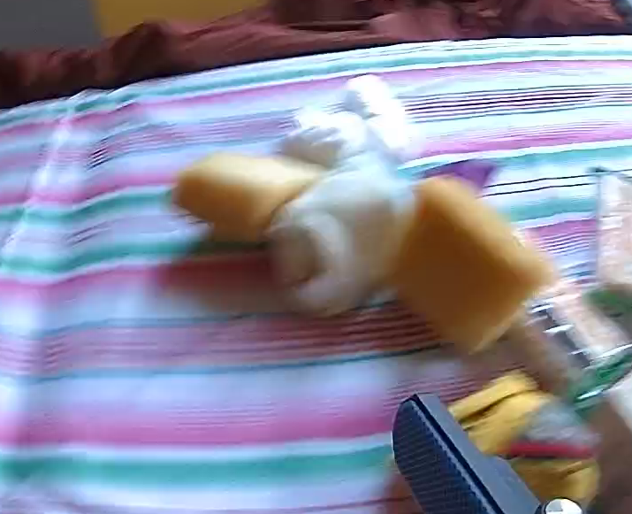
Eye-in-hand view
the spot at pixel (243, 449) camera depth:
22.9 cm
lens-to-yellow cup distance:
Not in this picture
the spot at pixel (490, 294)-the spot at pixel (237, 4) closer to camera:
The spot at pixel (490, 294)
the white plush camera distance:
25.6 cm
